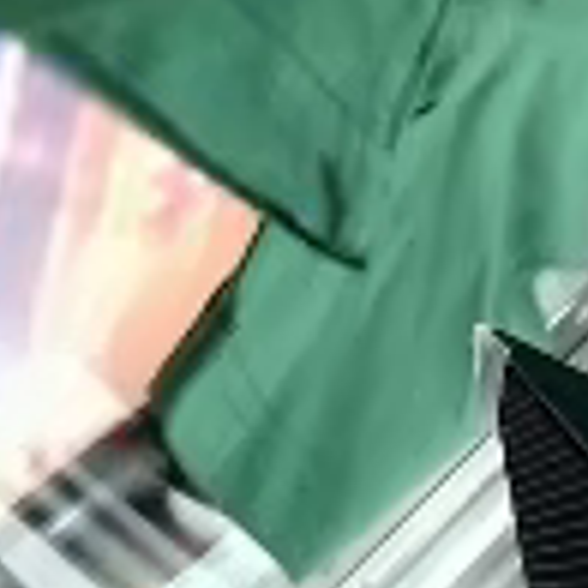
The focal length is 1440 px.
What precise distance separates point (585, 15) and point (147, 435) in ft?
0.456

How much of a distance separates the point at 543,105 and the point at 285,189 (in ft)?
0.434

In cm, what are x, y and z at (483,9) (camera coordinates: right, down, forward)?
(3.7, -5.6, 28.4)

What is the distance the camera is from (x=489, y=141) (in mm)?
326

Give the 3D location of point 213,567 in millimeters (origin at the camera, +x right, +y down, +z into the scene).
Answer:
(-20, 66, 357)

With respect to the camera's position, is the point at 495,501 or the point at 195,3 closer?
the point at 195,3

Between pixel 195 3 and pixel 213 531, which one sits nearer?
pixel 195 3

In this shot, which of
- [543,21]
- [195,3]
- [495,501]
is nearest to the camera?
[195,3]

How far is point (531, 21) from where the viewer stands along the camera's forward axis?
0.309 m

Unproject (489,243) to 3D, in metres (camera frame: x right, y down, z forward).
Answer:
(0.047, -0.012, 0.353)

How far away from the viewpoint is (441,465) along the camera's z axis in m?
0.362

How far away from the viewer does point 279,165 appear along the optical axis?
0.222 meters

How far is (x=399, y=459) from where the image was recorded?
34.1 centimetres

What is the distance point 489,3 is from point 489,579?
35.9cm

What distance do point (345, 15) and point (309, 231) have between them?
0.035m

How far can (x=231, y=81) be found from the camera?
0.691ft

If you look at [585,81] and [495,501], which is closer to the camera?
[585,81]

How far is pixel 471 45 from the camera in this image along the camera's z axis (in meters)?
0.287

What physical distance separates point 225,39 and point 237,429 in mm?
108

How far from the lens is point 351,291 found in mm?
307

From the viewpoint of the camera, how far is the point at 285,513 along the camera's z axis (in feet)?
1.037

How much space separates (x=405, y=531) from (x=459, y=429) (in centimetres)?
12.1

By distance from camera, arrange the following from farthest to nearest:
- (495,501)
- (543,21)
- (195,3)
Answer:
(495,501), (543,21), (195,3)
